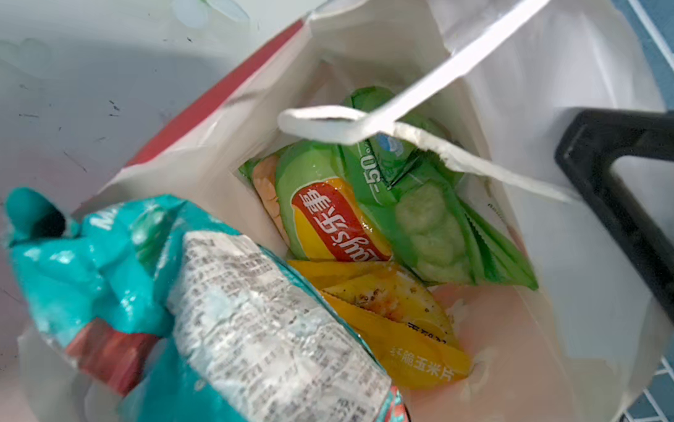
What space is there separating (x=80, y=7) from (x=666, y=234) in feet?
1.362

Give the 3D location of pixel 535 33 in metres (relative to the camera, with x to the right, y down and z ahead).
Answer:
(0.050, -0.040, 0.106)

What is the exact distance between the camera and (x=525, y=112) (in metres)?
0.112

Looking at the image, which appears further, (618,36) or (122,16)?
(122,16)

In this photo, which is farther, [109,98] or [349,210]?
[109,98]

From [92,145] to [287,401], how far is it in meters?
0.290

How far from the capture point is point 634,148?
0.093 meters

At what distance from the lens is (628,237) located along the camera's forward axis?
0.101 metres

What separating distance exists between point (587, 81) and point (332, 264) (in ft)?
0.482

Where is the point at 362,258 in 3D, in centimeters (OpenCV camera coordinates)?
(1.4, 2.6, 22.4)

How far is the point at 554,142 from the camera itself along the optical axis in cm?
11.1

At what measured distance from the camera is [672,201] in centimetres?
9.9

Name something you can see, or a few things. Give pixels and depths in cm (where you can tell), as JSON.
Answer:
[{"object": "teal packet", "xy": [231, 322], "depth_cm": 8.7}, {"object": "white cord handle", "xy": [456, 65]}, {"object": "yellow bag", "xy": [398, 322]}, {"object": "large green chip bag", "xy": [398, 200]}]

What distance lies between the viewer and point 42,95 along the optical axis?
1.008 feet

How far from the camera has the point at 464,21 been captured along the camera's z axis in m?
0.099

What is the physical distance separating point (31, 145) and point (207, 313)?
267 millimetres

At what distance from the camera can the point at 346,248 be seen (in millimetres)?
225

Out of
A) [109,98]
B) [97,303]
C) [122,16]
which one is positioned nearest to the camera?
[97,303]
